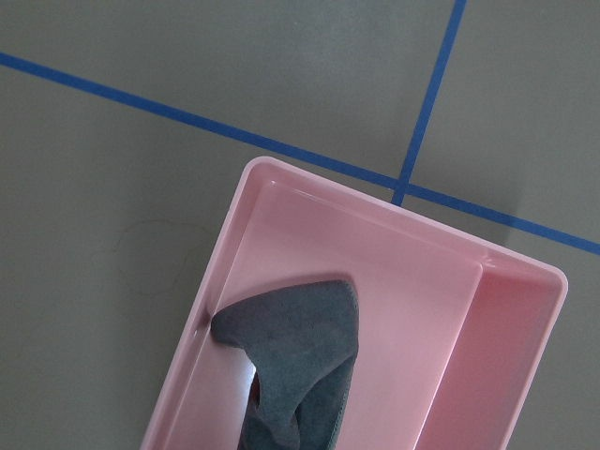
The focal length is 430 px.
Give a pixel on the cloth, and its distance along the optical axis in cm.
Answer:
(301, 347), 35.5 cm

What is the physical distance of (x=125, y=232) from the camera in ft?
1.274

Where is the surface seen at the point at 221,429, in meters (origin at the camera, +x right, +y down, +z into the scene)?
(-0.074, 0.191, 0.401)

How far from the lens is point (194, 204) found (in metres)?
0.391

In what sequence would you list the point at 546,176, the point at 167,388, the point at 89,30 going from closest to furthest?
the point at 167,388 < the point at 89,30 < the point at 546,176

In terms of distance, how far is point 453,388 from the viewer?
1.291 feet

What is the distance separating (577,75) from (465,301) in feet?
0.785

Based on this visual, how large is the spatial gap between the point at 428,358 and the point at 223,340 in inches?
7.60

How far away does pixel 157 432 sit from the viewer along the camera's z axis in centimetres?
32.1

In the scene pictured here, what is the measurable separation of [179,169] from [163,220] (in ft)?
0.159

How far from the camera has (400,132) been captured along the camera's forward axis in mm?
401

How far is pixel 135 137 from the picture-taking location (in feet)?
1.261

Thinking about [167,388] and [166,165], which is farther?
[166,165]

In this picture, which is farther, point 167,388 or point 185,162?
point 185,162

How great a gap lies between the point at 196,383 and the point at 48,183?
223mm

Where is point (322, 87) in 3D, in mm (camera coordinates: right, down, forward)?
(20, -123, 393)

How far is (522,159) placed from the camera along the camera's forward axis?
1.344ft

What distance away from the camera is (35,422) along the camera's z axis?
1.287 feet
